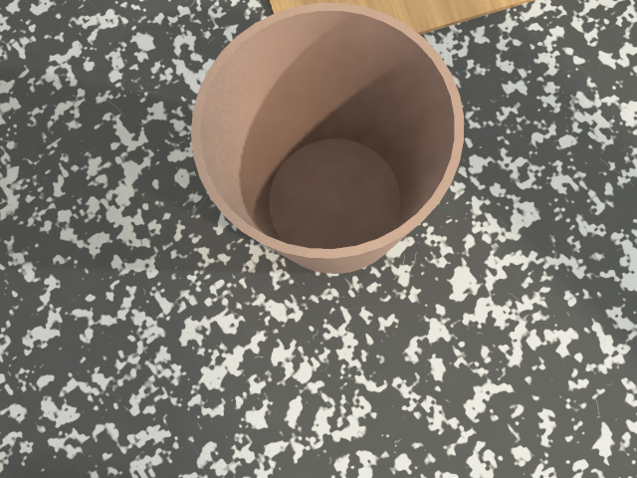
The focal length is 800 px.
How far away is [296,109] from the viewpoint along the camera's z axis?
1.040 feet

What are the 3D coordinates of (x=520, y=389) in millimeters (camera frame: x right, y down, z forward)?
(80, 60, 319)

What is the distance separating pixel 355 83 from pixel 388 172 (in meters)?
0.05

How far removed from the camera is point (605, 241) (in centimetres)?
33.2

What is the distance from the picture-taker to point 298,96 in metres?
0.31

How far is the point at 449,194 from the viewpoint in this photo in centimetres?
34.0

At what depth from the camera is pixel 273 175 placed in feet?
1.11

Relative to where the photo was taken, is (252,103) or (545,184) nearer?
(252,103)

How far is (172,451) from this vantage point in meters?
0.32

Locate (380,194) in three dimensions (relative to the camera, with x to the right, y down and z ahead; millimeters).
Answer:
(26, -19, 337)

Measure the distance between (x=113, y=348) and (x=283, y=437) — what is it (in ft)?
0.26

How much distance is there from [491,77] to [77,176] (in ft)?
0.61

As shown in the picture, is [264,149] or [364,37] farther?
[264,149]

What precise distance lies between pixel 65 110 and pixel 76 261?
70mm

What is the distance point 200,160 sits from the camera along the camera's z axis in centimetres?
25.6

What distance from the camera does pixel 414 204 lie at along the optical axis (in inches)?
11.69

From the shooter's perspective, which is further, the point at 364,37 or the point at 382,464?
the point at 382,464
